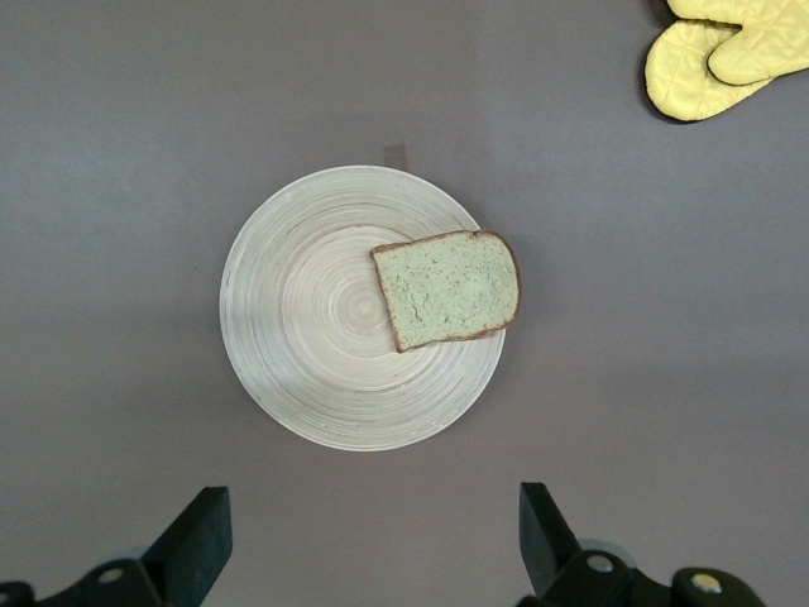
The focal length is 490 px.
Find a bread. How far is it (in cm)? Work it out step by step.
Location: (450, 285)
Opposite edges: (385, 300), (518, 274)
Apparent size = sqrt((518 - 385)**2 + (300 - 274)**2) = 136 px
Real size ~ 14.0 cm
Distance = focal length * real size / apparent size = 490 * 14.0 / 136 = 50.4 cm
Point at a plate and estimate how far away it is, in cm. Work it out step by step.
Location: (312, 354)
Opposite edges: (324, 171), (391, 448)
Apparent size = sqrt((391 - 324)**2 + (448 - 171)**2) = 285 px
Real size ~ 30.2 cm
Distance = focal length * real size / apparent size = 490 * 30.2 / 285 = 51.9 cm
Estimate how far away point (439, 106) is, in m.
0.52
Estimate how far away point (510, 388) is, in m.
0.56
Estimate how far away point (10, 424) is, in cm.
57.9
